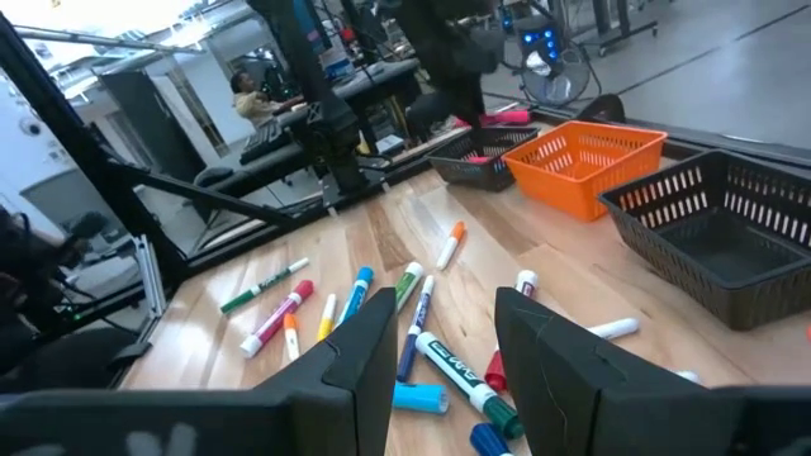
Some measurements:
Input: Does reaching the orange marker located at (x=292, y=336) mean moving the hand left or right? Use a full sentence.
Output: Compared with the jaws, the orange marker located at (x=292, y=336) is off to the left.
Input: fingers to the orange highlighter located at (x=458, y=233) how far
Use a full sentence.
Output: The Euclidean distance from the gripper fingertips to the orange highlighter located at (x=458, y=233) is 389mm.
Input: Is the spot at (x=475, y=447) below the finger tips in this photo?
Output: Yes.
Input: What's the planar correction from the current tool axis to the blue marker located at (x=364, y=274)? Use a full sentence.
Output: To center the blue marker located at (x=364, y=274) on the tool axis, the gripper moves 62mm to the left and 162mm down.
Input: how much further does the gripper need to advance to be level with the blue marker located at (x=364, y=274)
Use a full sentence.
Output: In the pointing direction, the distance still to close between the jaws and the blue marker located at (x=364, y=274) is 336mm.
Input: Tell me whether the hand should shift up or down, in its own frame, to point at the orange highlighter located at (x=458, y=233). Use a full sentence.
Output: In the gripper's own frame, the vertical direction toward the orange highlighter located at (x=458, y=233) is down.
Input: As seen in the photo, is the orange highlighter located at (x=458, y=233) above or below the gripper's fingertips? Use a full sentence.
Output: In the photo, the orange highlighter located at (x=458, y=233) is above the gripper's fingertips.
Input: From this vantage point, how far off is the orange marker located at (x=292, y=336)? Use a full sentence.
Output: The depth at the orange marker located at (x=292, y=336) is 435mm.
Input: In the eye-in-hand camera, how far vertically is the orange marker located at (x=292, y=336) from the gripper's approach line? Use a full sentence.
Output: In end-effector coordinates, the vertical delta from the gripper's pointing axis to the orange marker located at (x=292, y=336) is 203mm down.
